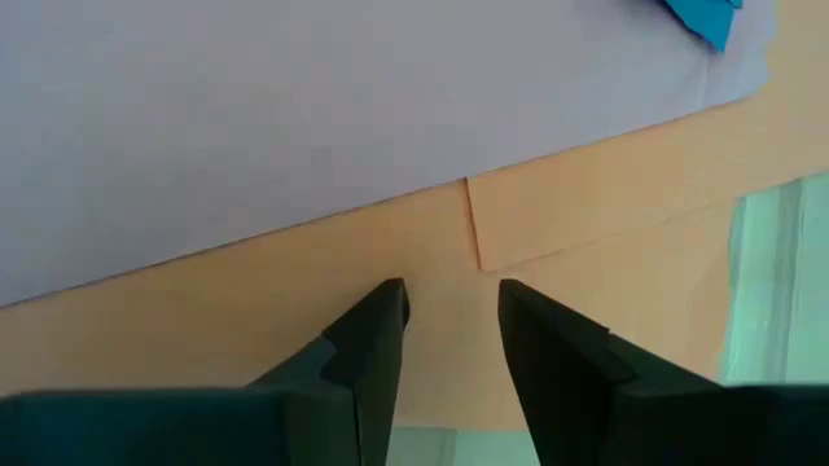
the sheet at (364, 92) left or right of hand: Left
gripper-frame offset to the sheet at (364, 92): 2.3 cm left, 5.2 cm up, 1.2 cm forward
